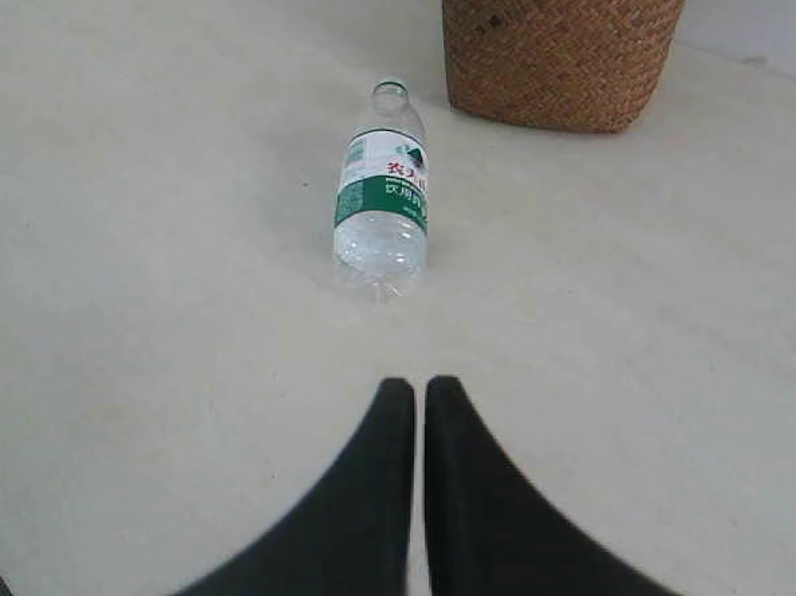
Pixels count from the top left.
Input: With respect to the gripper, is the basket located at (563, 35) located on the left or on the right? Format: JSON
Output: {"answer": "right"}
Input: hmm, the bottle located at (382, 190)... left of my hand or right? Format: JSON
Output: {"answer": "left"}
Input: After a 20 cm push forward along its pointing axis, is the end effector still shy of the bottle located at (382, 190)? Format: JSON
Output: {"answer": true}
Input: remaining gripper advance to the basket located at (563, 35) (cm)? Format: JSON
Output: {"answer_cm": 41.6}
